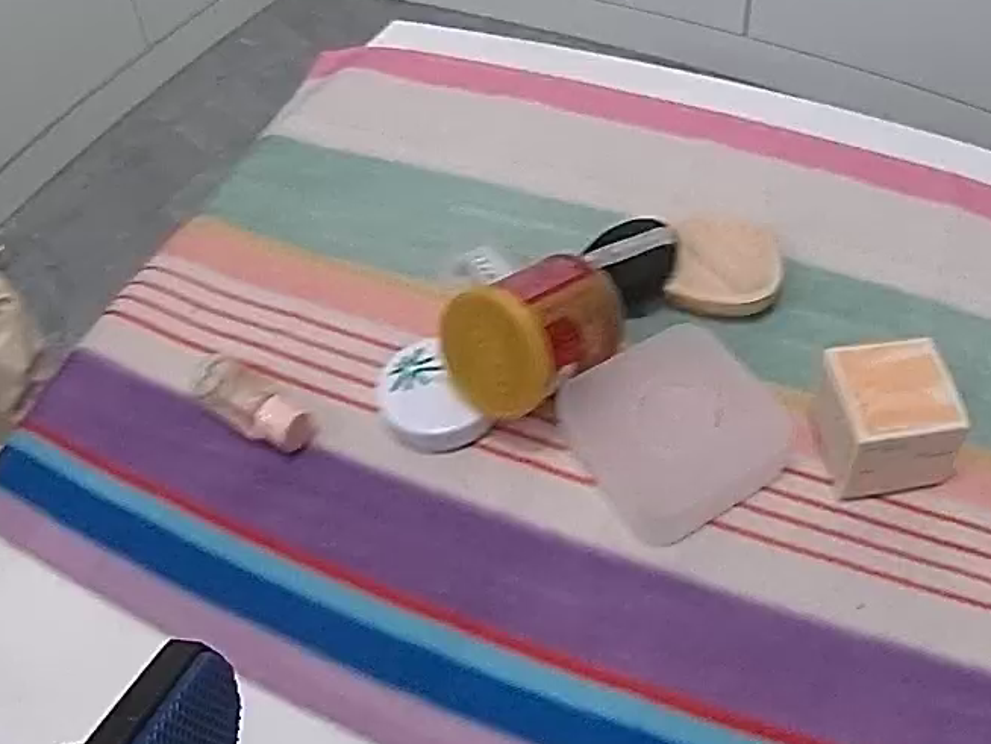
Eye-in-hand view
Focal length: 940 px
Which of the frosted square lid @ (x=679, y=429) or the small pink-capped bottle @ (x=255, y=403) does not have the other one to its right, from the camera's view?
the frosted square lid

A gripper sweeps horizontally across the image from the right edge to the left edge. Which does it pass first, the yellow-capped jar @ (x=535, y=335) or the small pink-capped bottle @ (x=255, y=403)?
the yellow-capped jar

